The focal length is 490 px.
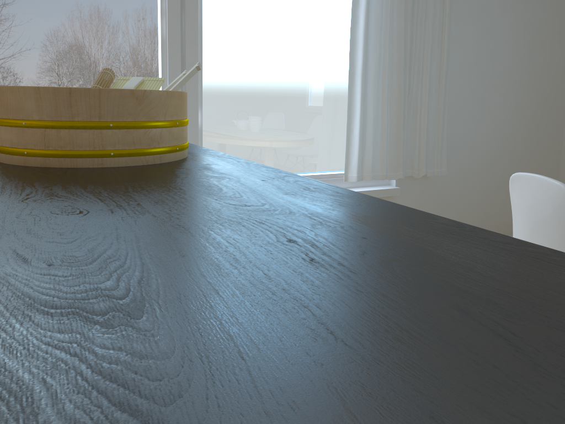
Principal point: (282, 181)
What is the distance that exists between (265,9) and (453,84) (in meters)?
1.39

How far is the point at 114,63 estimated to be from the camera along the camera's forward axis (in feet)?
7.53

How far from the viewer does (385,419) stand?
20cm

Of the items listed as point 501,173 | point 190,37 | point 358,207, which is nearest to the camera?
point 358,207

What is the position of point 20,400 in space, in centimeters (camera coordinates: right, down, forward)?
(-11, 9, 20)

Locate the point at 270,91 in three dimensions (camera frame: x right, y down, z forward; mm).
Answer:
(-69, -496, 2700)

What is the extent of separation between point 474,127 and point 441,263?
325 cm

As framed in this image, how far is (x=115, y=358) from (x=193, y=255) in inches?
6.3

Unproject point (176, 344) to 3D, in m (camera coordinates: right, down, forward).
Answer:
(-0.05, 0.08, 0.25)

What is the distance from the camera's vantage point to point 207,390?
0.21m

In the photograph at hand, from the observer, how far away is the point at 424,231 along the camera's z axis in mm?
487

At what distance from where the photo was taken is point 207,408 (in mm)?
201

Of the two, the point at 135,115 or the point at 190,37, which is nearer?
the point at 135,115

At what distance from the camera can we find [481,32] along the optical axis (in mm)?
3268

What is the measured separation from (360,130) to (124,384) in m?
2.66

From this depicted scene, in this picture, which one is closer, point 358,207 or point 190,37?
point 358,207

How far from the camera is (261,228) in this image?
48cm

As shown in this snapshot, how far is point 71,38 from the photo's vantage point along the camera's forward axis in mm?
2193

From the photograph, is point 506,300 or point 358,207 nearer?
point 506,300

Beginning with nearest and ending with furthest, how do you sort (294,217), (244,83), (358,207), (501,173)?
(294,217) → (358,207) → (244,83) → (501,173)

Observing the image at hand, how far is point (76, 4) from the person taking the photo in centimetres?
218

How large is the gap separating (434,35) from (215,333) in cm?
306

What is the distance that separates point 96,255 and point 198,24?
7.33ft
